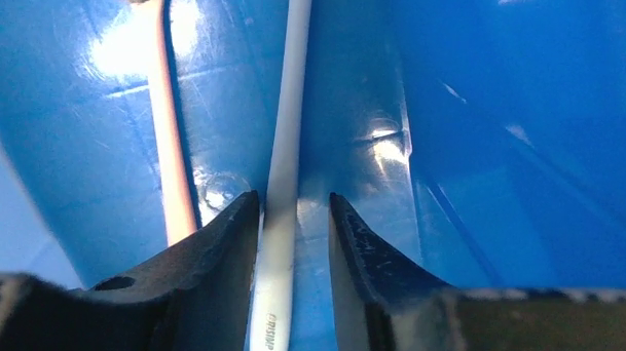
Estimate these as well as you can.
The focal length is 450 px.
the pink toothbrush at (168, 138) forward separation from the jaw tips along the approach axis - 1.0 centimetres.
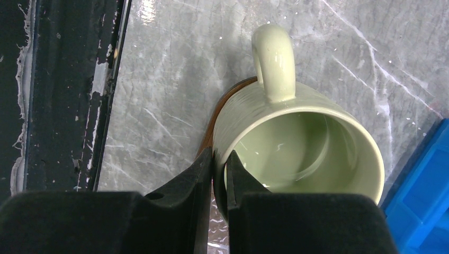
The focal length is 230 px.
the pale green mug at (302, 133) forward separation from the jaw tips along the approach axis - 3.3 centimetres.
